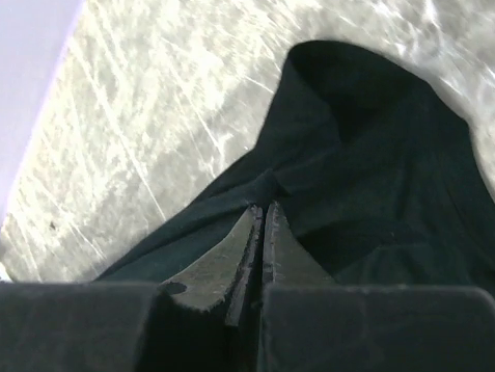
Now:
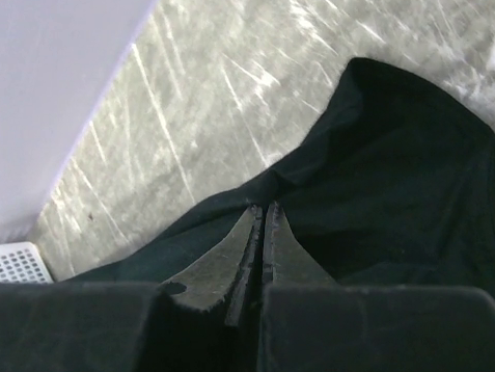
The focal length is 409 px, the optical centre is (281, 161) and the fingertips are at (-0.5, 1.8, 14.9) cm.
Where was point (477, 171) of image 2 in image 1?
[422, 132]
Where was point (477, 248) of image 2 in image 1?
[433, 207]
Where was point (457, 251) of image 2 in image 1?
[415, 215]
